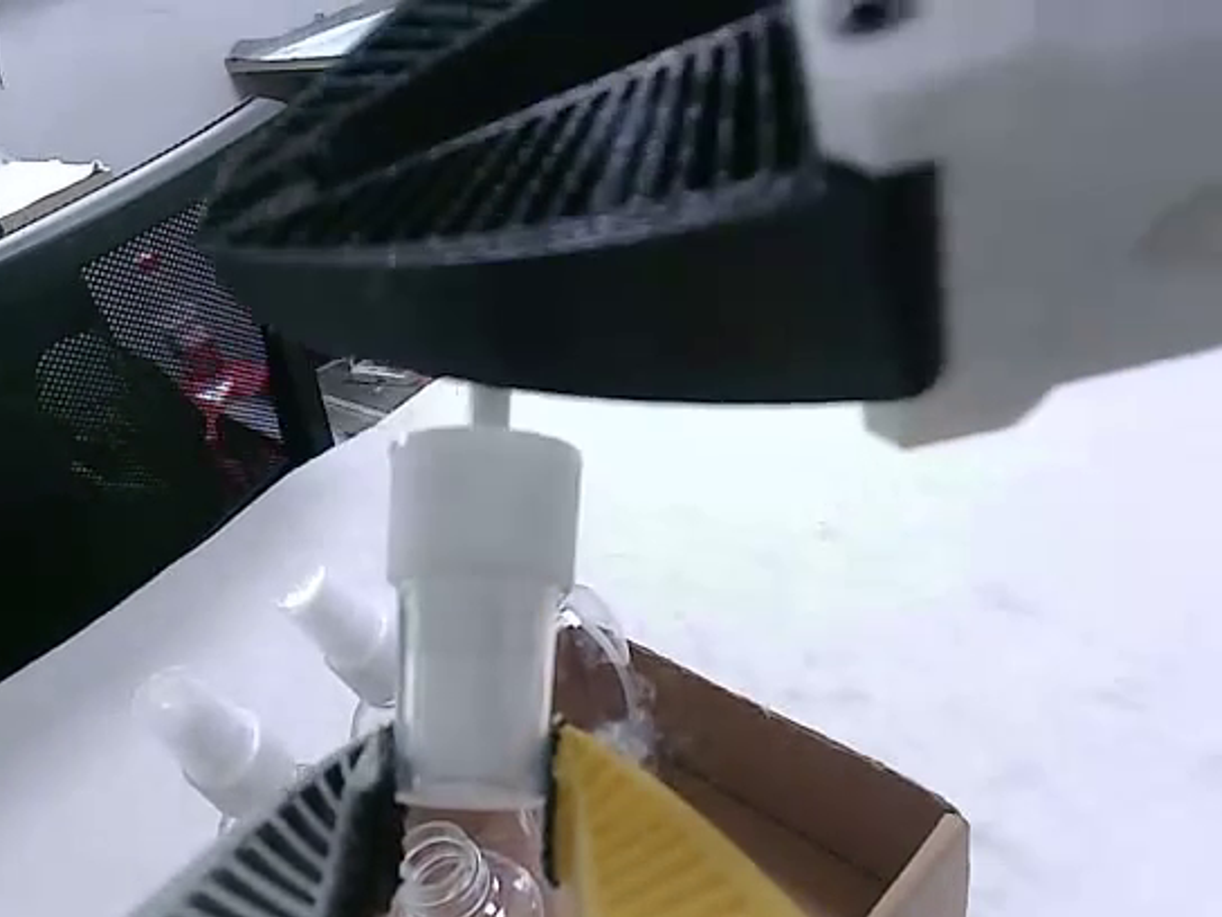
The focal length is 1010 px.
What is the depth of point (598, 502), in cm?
49.5
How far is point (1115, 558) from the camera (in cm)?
37.9
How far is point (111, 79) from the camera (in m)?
2.034
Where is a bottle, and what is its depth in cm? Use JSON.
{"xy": [236, 763], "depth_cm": 24.1}
